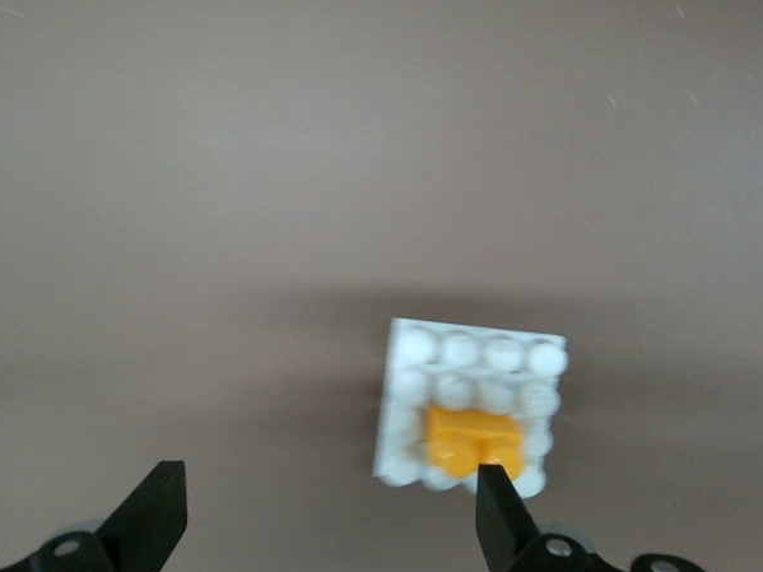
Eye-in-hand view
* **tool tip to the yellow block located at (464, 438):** 7.9 inches
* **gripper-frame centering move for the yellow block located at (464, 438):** right 3.1 inches and down 2.3 inches
